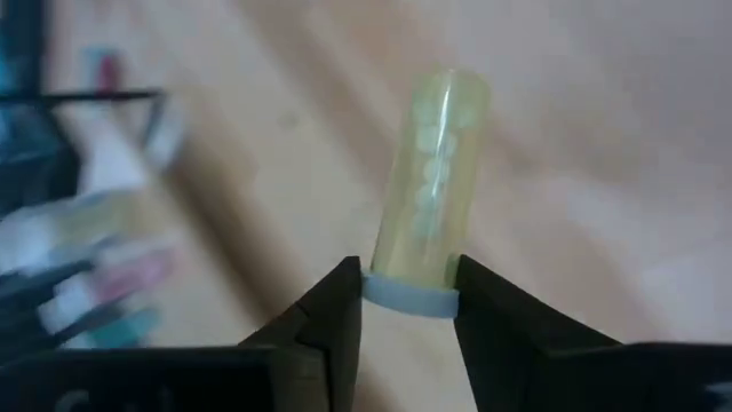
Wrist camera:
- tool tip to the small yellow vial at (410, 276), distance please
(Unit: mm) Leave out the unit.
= 17
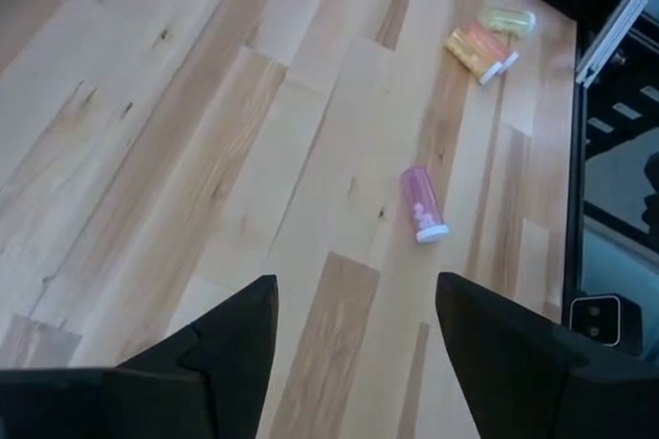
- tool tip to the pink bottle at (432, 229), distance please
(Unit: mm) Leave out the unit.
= 230
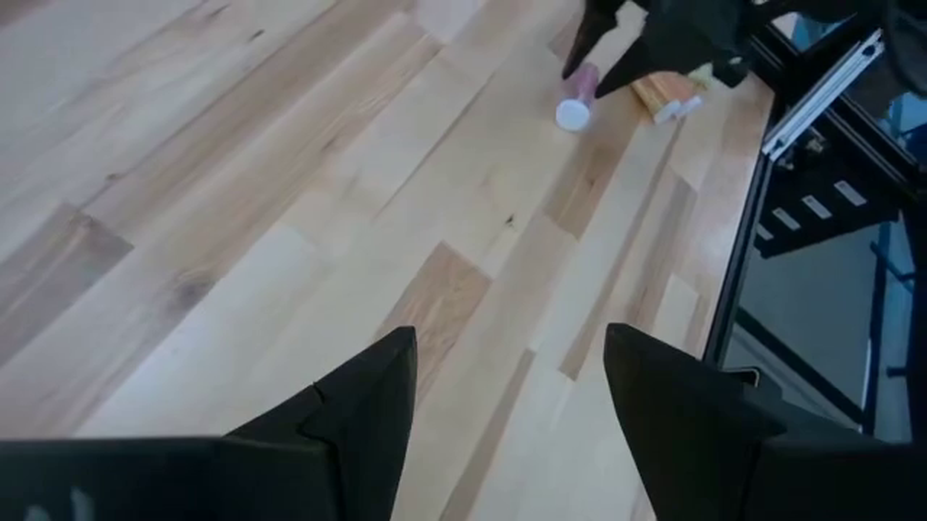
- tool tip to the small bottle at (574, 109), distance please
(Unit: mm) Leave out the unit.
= 334
